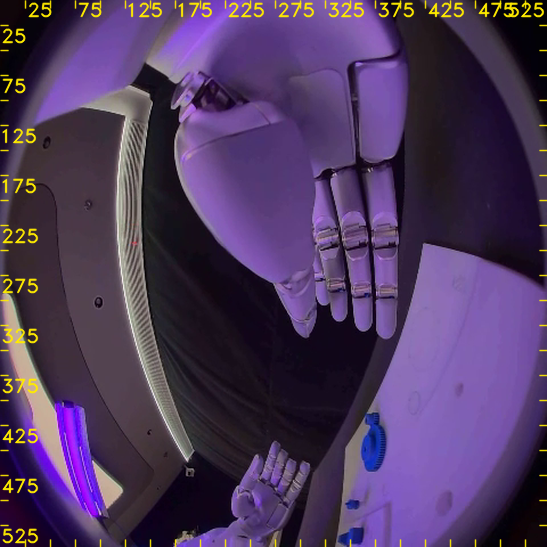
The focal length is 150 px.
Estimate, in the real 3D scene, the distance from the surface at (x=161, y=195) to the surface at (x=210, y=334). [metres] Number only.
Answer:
0.835
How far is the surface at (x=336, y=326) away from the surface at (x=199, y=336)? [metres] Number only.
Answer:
0.842
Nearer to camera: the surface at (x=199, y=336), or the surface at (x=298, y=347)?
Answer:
surface at (x=298, y=347)
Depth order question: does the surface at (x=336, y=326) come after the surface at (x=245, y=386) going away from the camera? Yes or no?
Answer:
No
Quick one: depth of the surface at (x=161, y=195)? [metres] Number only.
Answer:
0.839
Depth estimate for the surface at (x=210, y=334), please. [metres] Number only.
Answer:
0.871
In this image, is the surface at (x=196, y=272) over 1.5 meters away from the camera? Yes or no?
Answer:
No
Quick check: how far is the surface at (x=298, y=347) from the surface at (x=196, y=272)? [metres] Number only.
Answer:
0.638
